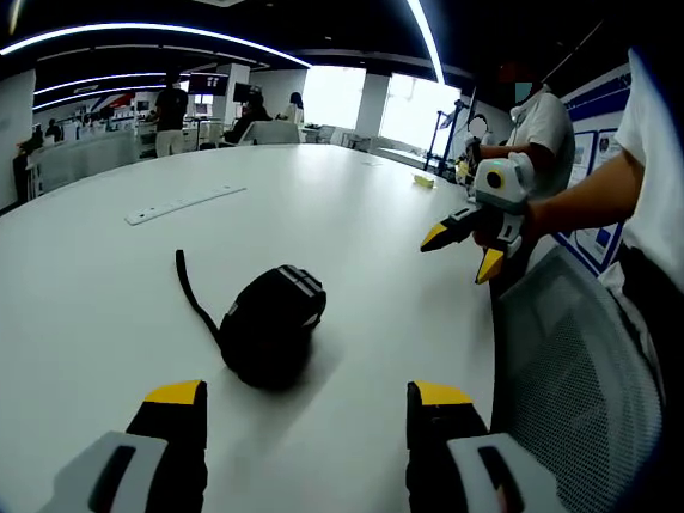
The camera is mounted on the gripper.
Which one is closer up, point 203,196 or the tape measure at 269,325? That's the tape measure at 269,325.
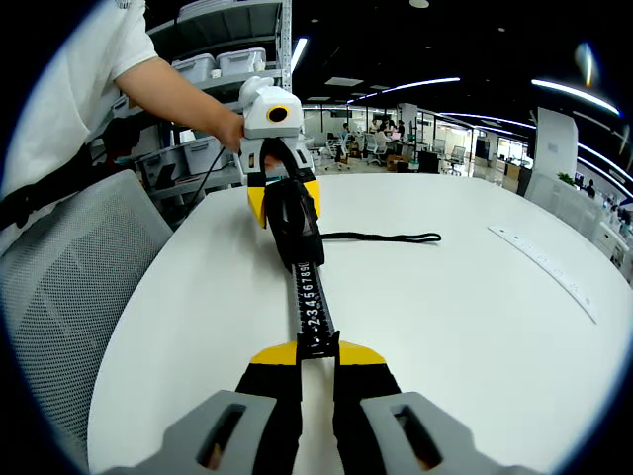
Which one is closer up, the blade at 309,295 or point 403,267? That's the blade at 309,295.
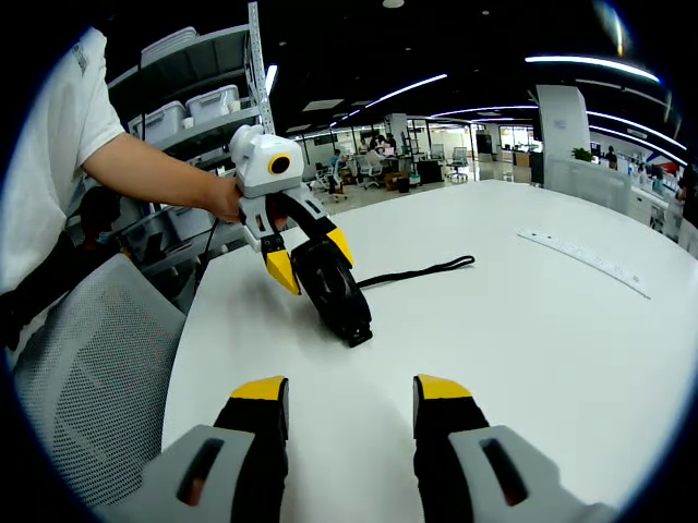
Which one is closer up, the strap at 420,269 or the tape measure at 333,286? That's the tape measure.
